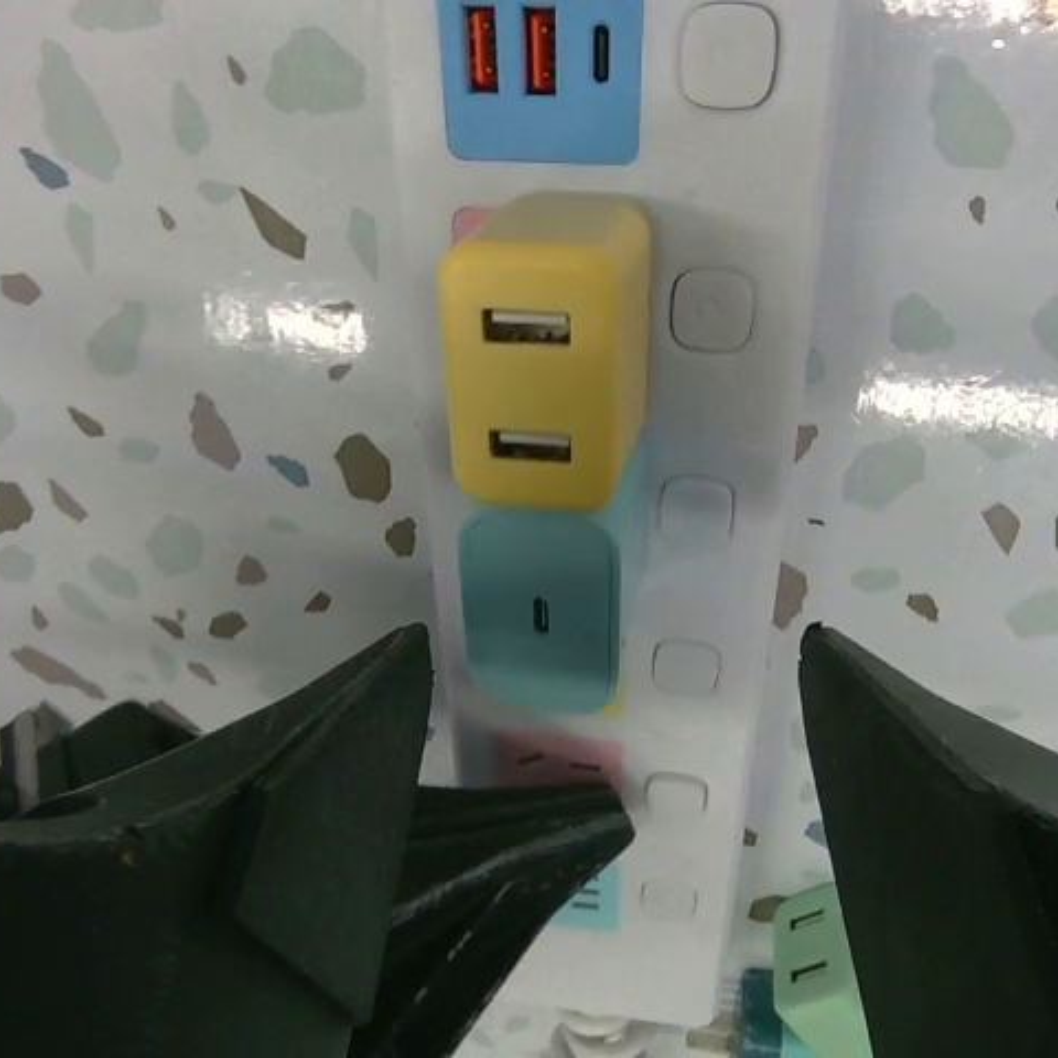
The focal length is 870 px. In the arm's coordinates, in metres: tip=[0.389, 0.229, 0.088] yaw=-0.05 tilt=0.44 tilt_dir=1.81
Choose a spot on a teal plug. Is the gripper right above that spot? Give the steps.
Teal plug: at (547, 574)
Where the gripper would land: (613, 646)
Offset right in the picture ≈ -0.011 m
Offset up in the picture ≈ 0.014 m
Picture right, in the arm's axes = (cos(yaw), sin(yaw)) = (cos(-0.05), sin(-0.05)) = (0.999, -0.050)
Picture up, in the arm's axes = (-sin(yaw), cos(yaw)) = (0.050, 0.999)
Move = offset right * picture right + offset up * picture up = -0.011 * (0.999, -0.050) + 0.014 * (0.050, 0.999) = (-0.010, 0.015) m
Target = tip + move = (0.389, 0.229) + (-0.010, 0.015) = (0.379, 0.244) m
Length of the move = sqrt((-0.010)^2 + 0.015^2) = 0.018 m
Lined up (within 0.02 m)? 0.018 < 0.02, so yes
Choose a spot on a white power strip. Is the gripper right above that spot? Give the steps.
White power strip: at (728, 170)
Where the gripper would land: (613, 646)
Offset right in the picture ≈ 0.015 m
Offset up in the picture ≈ 0.074 m
Picture right, in the arm's axes = (cos(yaw), sin(yaw)) = (cos(-0.05), sin(-0.05)) = (0.999, -0.050)
Picture up, in the arm's axes = (-sin(yaw), cos(yaw)) = (0.050, 0.999)
Move = offset right * picture right + offset up * picture up = 0.015 * (0.999, -0.050) + 0.074 * (0.050, 0.999) = (0.019, 0.073) m
Target = tip + move = (0.389, 0.229) + (0.019, 0.073) = (0.408, 0.302) m
Length of the move = sqrt(0.019^2 + 0.073^2) = 0.075 m
Lined up (within 0.02 m)? 0.075 >= 0.02, so no
